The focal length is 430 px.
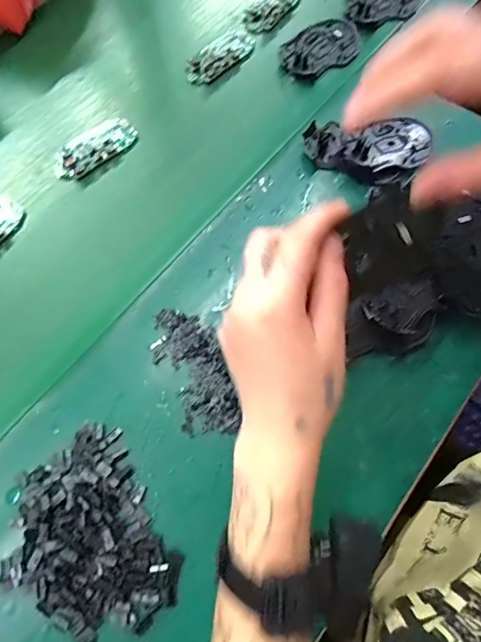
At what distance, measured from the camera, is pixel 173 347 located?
40.1 cm

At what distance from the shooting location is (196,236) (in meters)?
0.451

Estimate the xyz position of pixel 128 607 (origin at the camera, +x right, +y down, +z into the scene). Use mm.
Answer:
(-86, 218, 329)

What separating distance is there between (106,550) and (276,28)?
624 millimetres

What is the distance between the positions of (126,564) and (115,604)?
2.9 cm

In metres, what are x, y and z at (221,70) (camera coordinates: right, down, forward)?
(-0.023, -0.306, 0.526)

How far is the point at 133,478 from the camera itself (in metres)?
0.362

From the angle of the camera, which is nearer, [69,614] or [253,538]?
[253,538]

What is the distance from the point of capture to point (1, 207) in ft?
1.523

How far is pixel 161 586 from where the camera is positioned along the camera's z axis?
0.335 m

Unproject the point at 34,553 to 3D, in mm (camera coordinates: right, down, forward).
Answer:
(-159, 179, 333)

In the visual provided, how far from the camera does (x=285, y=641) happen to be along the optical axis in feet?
0.755

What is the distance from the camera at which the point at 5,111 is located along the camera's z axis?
57.4cm

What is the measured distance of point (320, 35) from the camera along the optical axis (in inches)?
21.68

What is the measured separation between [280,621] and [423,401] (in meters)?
0.236

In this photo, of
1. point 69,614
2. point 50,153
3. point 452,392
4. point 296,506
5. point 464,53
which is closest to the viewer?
point 464,53

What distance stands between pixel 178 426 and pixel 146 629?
0.151 m

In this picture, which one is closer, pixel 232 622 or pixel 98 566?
pixel 232 622

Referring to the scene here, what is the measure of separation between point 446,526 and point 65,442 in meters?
0.321

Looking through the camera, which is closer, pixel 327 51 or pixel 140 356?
pixel 140 356

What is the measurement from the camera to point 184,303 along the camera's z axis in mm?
421

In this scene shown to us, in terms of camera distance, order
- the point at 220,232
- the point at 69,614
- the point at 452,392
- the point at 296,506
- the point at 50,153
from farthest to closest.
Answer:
the point at 50,153 → the point at 220,232 → the point at 452,392 → the point at 69,614 → the point at 296,506

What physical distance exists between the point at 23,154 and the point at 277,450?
0.453 meters
